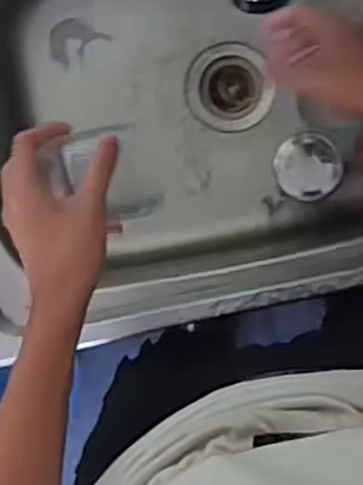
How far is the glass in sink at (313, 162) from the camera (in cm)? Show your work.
Edges: (272, 166), (344, 166)
Actual span ~ 8.5 cm
Span in the image = 344 - 272 = 72 px
Focal length ~ 750 px
Distance = focal length * actual span / span in the image = 750 * 8.5 / 72 = 88.5 cm
